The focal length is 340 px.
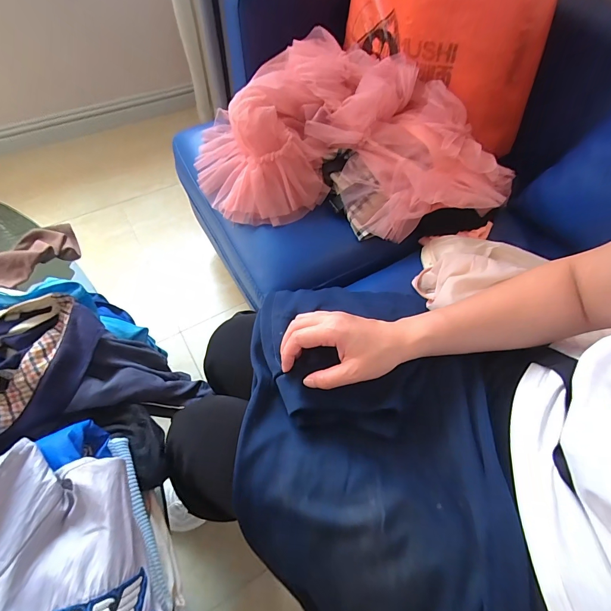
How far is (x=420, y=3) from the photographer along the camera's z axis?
54.9 centimetres

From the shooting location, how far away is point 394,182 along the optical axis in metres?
0.585

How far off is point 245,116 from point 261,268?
0.245m

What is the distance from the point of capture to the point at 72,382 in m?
0.382

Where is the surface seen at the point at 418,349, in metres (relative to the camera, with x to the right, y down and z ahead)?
(0.116, 0.045, 0.352)

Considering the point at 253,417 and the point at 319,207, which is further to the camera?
the point at 319,207

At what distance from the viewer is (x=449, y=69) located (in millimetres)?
596

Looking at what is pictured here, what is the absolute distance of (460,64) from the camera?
573 mm

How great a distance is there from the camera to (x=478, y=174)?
1.858ft

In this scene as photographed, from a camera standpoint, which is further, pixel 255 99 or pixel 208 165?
pixel 208 165

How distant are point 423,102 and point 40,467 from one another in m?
0.725

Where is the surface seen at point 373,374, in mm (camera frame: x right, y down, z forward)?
(68, 69, 342)

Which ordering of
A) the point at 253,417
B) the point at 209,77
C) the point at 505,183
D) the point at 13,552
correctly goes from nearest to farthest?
the point at 13,552, the point at 253,417, the point at 505,183, the point at 209,77

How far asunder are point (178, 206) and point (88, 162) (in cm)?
42.5

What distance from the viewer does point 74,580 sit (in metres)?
0.241

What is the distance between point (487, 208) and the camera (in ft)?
1.880

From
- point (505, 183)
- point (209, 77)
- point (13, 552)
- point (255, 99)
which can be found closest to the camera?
point (13, 552)

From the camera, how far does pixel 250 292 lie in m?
0.602

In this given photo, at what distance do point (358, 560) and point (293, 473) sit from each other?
0.299 feet

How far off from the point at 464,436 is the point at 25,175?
5.128 feet

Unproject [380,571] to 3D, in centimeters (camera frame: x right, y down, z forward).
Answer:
(6.6, 23.4, 30.0)

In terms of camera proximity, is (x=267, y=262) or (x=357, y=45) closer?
(x=267, y=262)

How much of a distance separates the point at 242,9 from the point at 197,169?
404mm
